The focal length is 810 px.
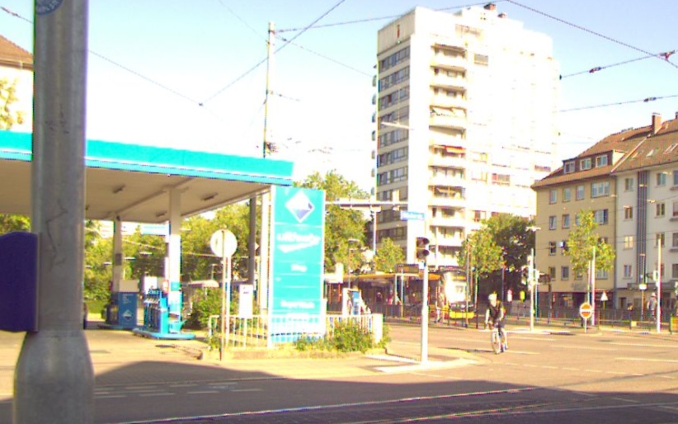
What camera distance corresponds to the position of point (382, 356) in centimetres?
1827

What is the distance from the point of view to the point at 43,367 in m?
15.2

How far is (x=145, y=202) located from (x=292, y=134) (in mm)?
6693

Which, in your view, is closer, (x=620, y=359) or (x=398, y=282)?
(x=620, y=359)

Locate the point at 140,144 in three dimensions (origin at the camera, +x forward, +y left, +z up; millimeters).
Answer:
(22854, 5327, 1699)

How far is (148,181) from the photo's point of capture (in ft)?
89.0

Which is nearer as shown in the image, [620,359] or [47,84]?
[47,84]

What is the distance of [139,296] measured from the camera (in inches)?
1096

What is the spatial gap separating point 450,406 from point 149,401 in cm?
383

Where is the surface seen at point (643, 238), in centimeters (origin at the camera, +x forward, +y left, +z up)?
(7587, -2921, -242)

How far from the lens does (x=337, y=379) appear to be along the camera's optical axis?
44.4 feet

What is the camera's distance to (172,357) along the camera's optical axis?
17079 millimetres

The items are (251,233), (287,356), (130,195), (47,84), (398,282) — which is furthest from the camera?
(398,282)

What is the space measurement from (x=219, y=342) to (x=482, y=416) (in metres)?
10.2

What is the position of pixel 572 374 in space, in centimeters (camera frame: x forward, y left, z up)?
(1401, -417, -278)

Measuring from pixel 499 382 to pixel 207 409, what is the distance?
5183mm

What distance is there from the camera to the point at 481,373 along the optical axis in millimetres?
14563

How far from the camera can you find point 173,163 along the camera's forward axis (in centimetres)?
2320

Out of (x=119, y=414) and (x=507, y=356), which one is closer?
(x=119, y=414)

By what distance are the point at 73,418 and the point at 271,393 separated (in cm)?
308

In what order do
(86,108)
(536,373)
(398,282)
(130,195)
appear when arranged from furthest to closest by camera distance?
1. (398,282)
2. (130,195)
3. (536,373)
4. (86,108)

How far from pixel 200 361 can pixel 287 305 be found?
13.0 ft

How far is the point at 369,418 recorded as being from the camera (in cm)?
876
